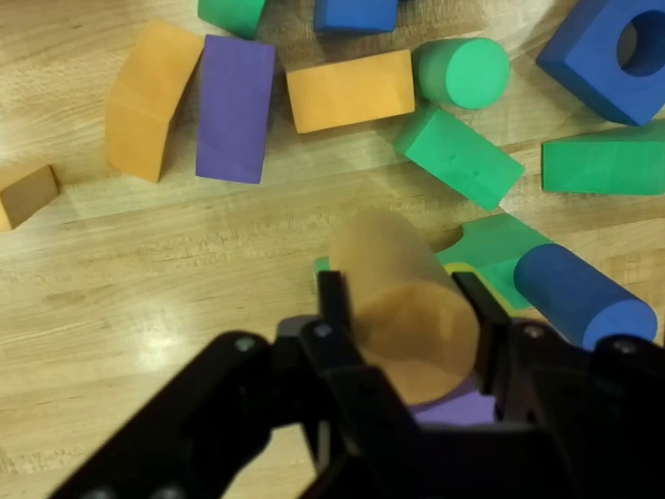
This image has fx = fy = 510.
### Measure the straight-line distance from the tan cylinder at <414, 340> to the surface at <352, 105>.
Around 20.1 cm.

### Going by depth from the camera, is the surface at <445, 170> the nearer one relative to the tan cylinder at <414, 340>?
Nope.

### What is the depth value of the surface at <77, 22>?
Around 31.2 cm.

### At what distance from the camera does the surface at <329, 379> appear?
Around 9.9 cm.

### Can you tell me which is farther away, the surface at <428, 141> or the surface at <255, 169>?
The surface at <428, 141>.

